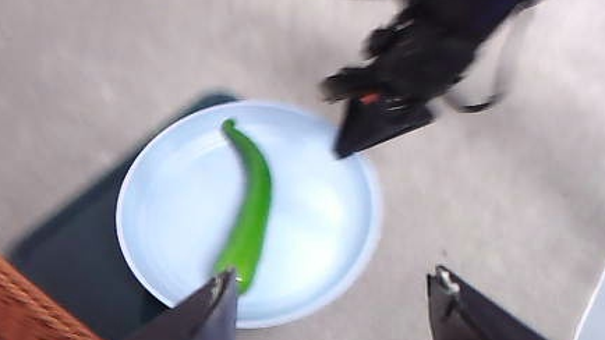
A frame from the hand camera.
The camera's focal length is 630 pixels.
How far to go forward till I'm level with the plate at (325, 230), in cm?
39.7 cm.
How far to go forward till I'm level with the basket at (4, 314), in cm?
27.3 cm.
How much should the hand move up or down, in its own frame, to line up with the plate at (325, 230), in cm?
Down by 18.6 cm.
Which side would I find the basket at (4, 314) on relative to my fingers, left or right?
Left.
